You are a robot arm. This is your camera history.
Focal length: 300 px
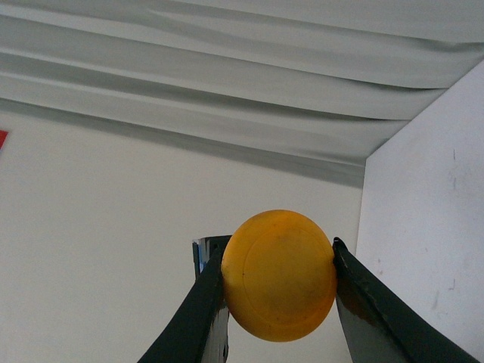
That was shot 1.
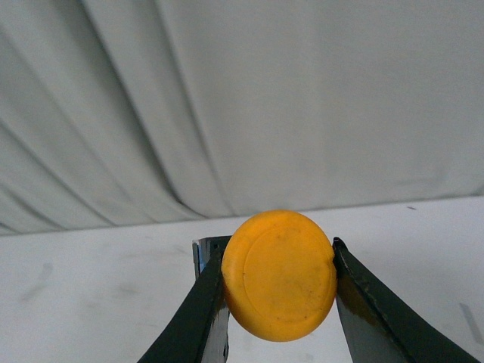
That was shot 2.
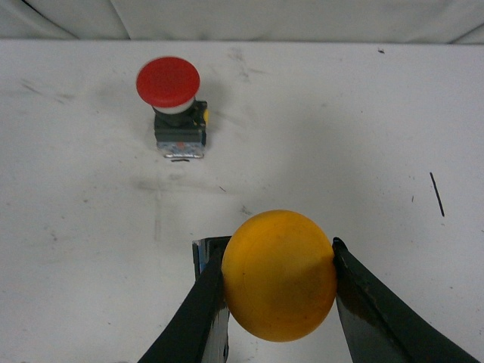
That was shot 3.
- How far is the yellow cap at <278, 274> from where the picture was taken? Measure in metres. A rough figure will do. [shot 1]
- about 0.09 m
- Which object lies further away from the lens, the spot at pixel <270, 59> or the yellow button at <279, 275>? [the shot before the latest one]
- the spot at pixel <270, 59>
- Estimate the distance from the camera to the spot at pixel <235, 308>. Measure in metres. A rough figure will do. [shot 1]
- about 0.08 m
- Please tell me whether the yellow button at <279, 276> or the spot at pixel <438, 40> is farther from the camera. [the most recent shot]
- the spot at pixel <438, 40>
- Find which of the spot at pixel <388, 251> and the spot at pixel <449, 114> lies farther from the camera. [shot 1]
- the spot at pixel <388, 251>
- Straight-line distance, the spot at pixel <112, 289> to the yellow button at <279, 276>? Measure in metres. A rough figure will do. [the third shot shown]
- about 0.16 m
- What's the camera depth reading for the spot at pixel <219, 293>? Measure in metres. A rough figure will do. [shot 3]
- about 0.08 m
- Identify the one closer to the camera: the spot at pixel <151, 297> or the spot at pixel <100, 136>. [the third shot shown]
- the spot at pixel <151, 297>
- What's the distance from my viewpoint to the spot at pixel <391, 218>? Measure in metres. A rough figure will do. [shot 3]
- about 0.23 m
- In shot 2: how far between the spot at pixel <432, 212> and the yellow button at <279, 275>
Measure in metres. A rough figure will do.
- about 0.39 m
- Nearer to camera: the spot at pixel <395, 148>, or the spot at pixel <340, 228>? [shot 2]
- the spot at pixel <395, 148>
